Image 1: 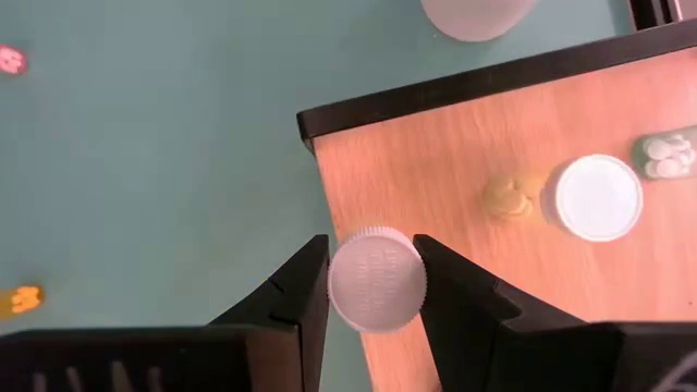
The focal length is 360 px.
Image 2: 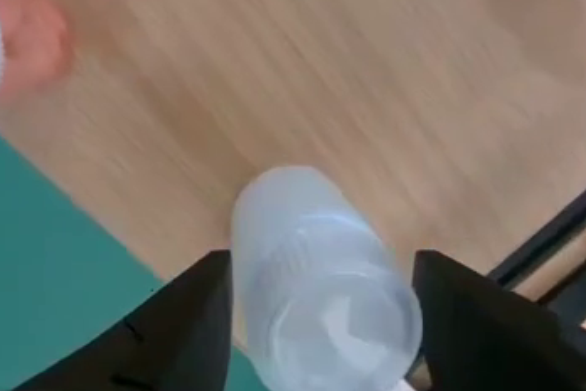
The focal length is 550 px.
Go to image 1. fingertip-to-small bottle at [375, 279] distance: 2 centimetres
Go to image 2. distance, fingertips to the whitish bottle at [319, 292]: 2 centimetres
